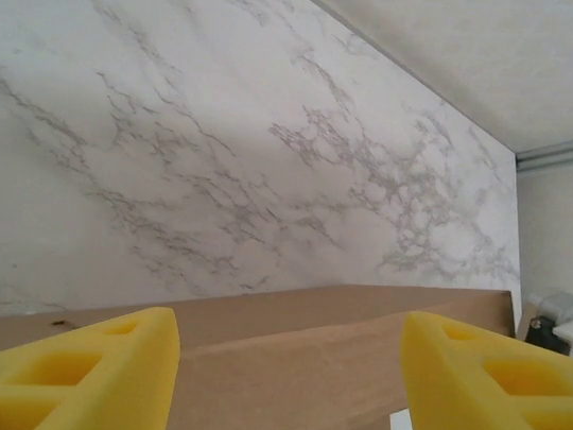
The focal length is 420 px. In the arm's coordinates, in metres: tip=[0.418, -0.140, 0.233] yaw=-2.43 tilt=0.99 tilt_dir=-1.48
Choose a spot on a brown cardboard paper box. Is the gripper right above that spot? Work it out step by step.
Brown cardboard paper box: at (290, 374)
Going straight down, the gripper lands at: (59, 307)
Offset right in the picture ≈ 0.050 m
Offset up in the picture ≈ -0.022 m
Picture right, in the arm's axes = (cos(yaw), sin(yaw)) = (cos(-2.43), sin(-2.43)) = (-0.757, -0.653)
Picture up, in the arm's axes = (-sin(yaw), cos(yaw)) = (0.653, -0.757)
Move = offset right · picture right + offset up · picture up = 0.050 · (-0.757, -0.653) + (-0.022) · (0.653, -0.757) = (-0.052, -0.016) m
Goal = tip + move = (0.418, -0.140) + (-0.052, -0.016) = (0.366, -0.156) m
Length of the move = √((-0.052)² + (-0.016)²) = 0.054 m
Lined up (within 0.02 m)? 0.054 ≥ 0.02, so no
